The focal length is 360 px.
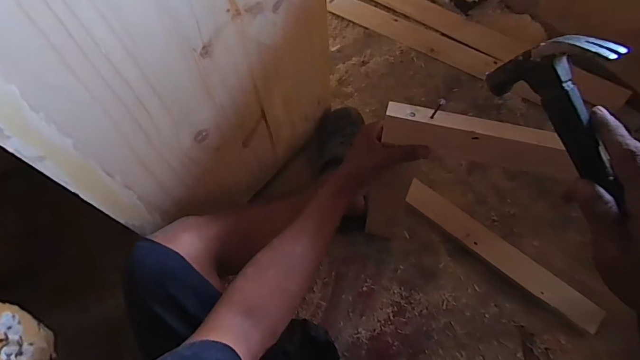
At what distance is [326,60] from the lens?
0.745 metres

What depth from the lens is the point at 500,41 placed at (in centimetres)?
95.9

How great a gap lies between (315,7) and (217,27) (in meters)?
0.206

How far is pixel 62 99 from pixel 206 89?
186mm

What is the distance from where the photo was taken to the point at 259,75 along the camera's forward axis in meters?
0.603

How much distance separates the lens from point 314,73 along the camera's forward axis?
733 millimetres

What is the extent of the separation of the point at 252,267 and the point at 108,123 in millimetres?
245

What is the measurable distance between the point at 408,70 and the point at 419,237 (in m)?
0.485

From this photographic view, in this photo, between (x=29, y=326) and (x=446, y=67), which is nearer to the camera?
(x=29, y=326)

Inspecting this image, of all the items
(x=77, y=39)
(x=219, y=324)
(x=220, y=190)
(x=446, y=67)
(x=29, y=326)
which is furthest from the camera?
(x=446, y=67)

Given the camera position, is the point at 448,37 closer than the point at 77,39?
No

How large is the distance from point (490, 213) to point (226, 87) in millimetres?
643

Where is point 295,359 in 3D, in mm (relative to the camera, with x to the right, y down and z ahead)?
(-44, 313, 636)

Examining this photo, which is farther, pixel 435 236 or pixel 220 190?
pixel 435 236

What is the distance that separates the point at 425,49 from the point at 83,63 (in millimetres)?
884

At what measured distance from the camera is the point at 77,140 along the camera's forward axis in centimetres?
41.5

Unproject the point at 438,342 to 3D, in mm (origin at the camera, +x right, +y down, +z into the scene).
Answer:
(234, 320, 718)

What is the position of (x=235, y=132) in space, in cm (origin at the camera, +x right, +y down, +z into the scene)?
(-14.9, -8.4, 64.4)

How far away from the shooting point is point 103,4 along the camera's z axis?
0.352 m

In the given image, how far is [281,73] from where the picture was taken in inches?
25.11

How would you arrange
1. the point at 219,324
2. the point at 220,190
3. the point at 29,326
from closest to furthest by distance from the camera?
1. the point at 219,324
2. the point at 29,326
3. the point at 220,190

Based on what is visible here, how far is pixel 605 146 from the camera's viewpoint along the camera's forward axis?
287 mm

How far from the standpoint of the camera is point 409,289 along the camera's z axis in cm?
76.5
